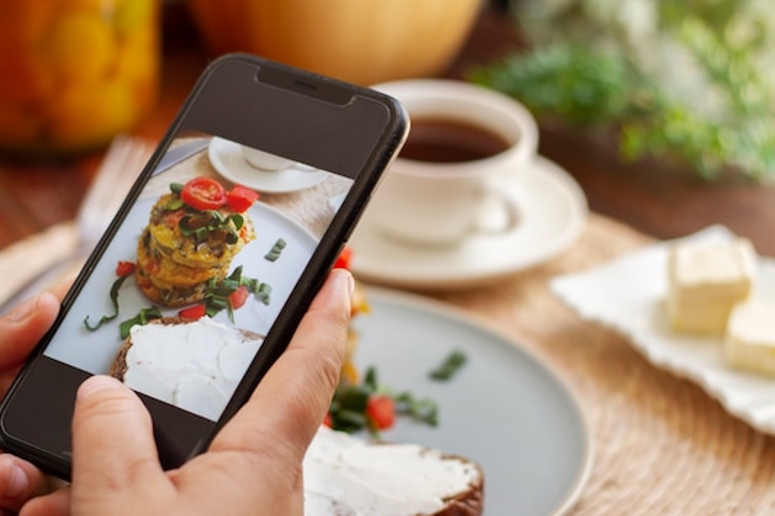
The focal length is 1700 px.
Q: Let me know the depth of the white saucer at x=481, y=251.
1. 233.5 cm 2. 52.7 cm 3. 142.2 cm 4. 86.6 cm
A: 4. 86.6 cm
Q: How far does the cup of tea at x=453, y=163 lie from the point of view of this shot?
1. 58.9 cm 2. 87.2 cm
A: 2. 87.2 cm
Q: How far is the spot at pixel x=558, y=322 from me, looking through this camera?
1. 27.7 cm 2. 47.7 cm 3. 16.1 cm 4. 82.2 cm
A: 4. 82.2 cm
